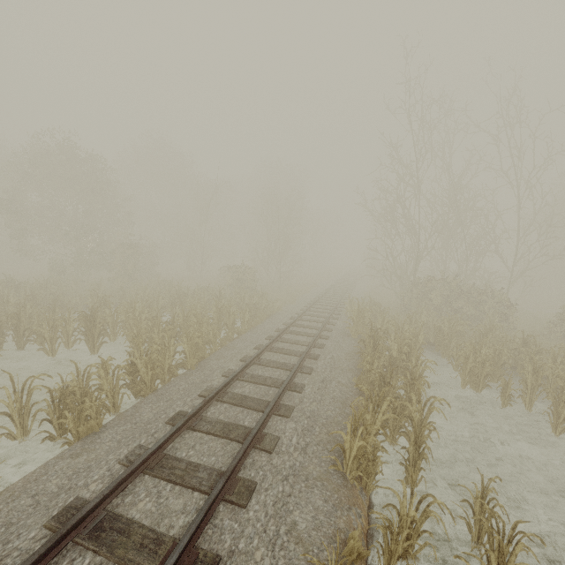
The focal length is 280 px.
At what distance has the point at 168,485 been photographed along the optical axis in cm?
471

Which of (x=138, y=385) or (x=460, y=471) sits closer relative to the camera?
(x=460, y=471)

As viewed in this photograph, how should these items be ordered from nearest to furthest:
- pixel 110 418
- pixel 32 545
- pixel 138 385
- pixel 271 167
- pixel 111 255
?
pixel 32 545
pixel 110 418
pixel 138 385
pixel 111 255
pixel 271 167

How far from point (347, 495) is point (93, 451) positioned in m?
4.90

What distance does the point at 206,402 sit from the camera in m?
6.79

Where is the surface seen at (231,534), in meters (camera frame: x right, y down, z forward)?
(-0.71, 3.54, 3.97)

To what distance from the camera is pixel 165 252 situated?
34.7 m

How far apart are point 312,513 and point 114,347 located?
36.9 ft

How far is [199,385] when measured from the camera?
26.4 ft

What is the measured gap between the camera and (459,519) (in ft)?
17.7

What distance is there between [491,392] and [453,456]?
4.57 m

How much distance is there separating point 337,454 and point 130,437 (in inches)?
171

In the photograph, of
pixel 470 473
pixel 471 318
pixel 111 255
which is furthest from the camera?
pixel 111 255

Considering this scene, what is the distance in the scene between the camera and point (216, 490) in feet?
14.4

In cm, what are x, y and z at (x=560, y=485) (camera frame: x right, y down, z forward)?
(615, 451, 626)

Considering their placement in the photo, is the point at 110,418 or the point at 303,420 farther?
the point at 110,418

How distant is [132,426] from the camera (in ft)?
20.7

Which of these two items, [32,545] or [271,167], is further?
[271,167]

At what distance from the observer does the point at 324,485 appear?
5055 millimetres

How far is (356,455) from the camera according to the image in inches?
203

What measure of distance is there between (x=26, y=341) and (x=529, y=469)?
16855mm

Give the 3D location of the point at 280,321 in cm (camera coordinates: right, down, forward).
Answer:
(-12, 209, 1506)
